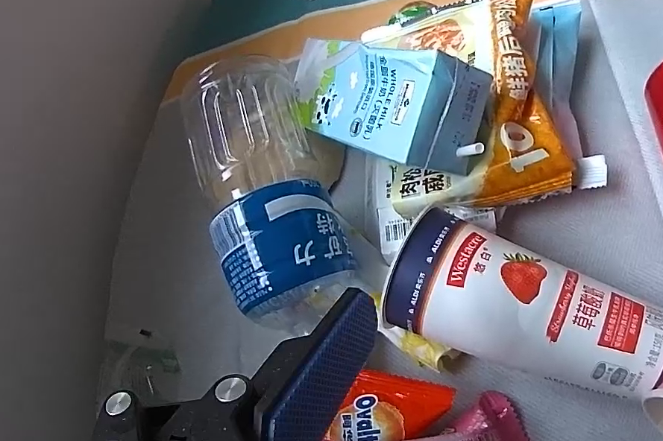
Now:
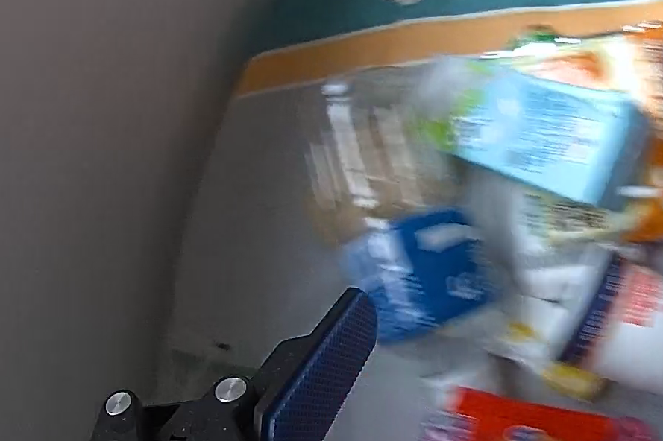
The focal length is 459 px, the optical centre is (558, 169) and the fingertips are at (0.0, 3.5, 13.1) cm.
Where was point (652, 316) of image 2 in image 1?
[477, 279]
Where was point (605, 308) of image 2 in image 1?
[431, 271]
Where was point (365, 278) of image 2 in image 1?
[227, 251]
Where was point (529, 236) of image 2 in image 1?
[389, 206]
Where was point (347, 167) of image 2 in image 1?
[214, 146]
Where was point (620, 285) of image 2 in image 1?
[446, 247]
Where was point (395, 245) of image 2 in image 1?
[249, 217]
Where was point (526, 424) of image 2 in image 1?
[374, 393]
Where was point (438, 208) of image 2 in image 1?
[289, 180]
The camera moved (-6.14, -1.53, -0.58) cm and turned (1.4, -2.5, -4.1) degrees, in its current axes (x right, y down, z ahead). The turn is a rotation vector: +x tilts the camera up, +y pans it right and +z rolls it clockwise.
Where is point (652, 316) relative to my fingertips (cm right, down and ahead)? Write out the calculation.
In image 1: (477, 279)
Lens distortion: small
With the camera's turn undone = (477, 279) rotated by (-1.4, 2.5, 4.1) degrees = (489, 285)
Parallax in x = 489 − 652 = -163 px
Pixels from centre = 489 − 558 = -69 px
Depth = (focal length × move right − pixels from centre × move ahead) / parallax = (459 × (-6.14) − (-69) × (-0.58)) / (-163) = (-2818.26 − 40.02) / (-163) = -2858.28 / (-163) = 17.5 cm
Right of the camera ≈ 3.8 cm
Down from the camera ≈ 5.9 cm
From the fingertips = (right, down, depth) − fingertips = (3.8, 5.9, 17.5) − (0.0, 3.5, 13.1) = (3.8, 2.4, 4.4) cm
Between the fingers? no
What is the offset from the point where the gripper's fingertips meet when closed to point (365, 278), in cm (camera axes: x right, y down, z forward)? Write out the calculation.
In image 1: (227, 251)
Lens distortion: too large to triangulate
Depth ≈ 16.7 cm
Right of the camera ≈ -7.7 cm
Down from the camera ≈ 4.4 cm
From the fingertips = (right, down, depth) − fingertips = (-7.7, 4.4, 16.7) − (0.0, 3.5, 13.1) = (-7.7, 0.9, 3.6) cm
Between the fingers? no
